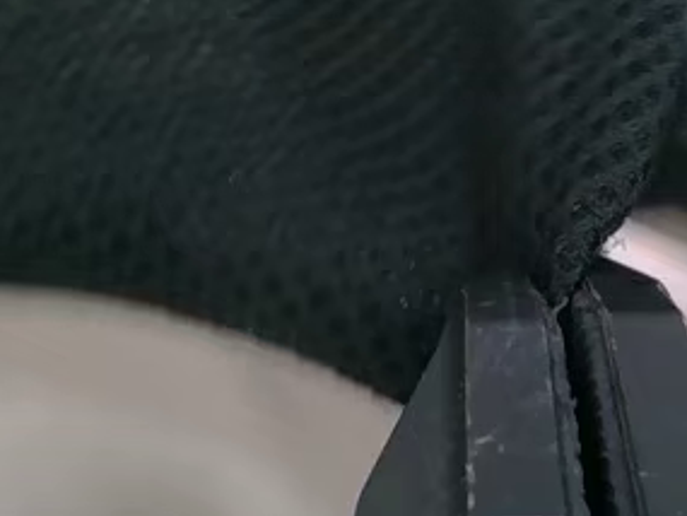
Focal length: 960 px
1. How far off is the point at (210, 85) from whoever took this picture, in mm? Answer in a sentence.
The point at (210, 85) has a depth from the camera of 124 millimeters.
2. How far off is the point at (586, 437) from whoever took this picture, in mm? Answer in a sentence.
The point at (586, 437) has a depth from the camera of 69 millimeters.
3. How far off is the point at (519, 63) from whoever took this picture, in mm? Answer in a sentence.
The point at (519, 63) has a depth from the camera of 99 millimeters.
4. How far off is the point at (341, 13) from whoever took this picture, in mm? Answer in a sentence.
The point at (341, 13) has a depth from the camera of 120 millimeters.
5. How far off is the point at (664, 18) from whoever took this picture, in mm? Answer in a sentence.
The point at (664, 18) has a depth from the camera of 96 millimeters.
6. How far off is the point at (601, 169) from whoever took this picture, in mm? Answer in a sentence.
The point at (601, 169) has a depth from the camera of 92 millimeters.
